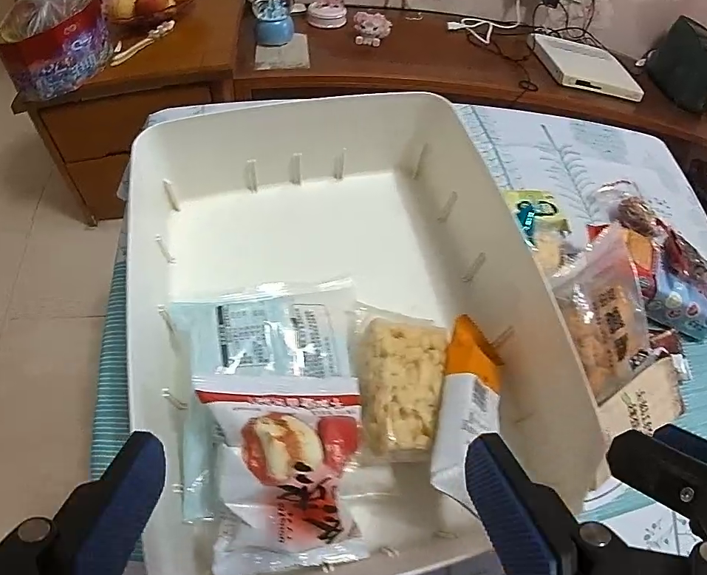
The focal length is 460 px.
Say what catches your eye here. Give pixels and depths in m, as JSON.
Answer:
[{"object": "pale blue packet", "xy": [268, 329], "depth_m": 0.282}, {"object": "red-and-white snack bag", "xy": [290, 476], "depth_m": 0.208}, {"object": "wooden sideboard", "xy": [387, 63], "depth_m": 1.008}, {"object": "orange-and-white bar", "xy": [467, 409], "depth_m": 0.255}, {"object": "white bin", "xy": [297, 128], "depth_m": 0.346}]

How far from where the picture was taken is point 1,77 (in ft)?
4.94

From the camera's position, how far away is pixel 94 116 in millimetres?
811

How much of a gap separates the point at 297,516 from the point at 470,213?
0.24 meters

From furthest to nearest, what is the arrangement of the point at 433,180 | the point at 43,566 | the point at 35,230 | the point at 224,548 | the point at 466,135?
the point at 35,230 > the point at 433,180 > the point at 466,135 > the point at 224,548 > the point at 43,566

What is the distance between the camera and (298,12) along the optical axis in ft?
3.62

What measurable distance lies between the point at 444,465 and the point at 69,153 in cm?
104.5

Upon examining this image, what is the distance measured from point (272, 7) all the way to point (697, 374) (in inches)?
42.47

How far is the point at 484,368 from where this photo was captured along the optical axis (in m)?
0.28

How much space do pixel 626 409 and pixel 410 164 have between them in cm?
27.3

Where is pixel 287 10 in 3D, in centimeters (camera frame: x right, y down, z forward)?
(-14.2, -67.6, 96.2)

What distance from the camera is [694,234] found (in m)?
0.43

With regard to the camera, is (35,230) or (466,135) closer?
(466,135)

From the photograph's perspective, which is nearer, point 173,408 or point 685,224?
point 173,408

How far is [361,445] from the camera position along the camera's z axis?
255mm

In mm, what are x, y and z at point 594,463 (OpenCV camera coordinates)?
(140, 97, 222)

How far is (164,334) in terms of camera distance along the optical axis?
0.28 m

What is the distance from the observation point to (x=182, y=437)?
0.806 ft
